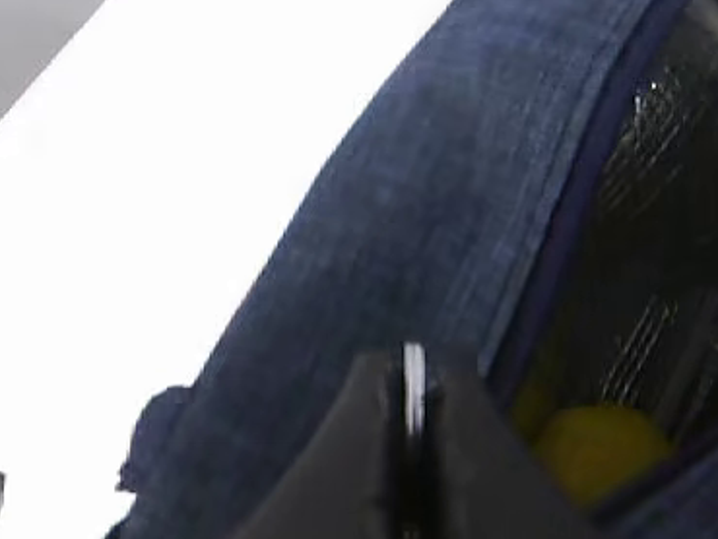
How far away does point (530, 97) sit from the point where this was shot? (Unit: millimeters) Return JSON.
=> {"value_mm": 168}
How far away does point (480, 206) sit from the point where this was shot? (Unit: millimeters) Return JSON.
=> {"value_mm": 166}
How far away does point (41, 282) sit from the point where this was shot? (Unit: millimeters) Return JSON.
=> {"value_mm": 618}
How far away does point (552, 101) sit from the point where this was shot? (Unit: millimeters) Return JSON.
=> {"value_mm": 165}
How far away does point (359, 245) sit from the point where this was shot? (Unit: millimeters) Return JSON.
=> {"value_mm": 169}
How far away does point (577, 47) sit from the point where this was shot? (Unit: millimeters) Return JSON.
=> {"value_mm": 166}
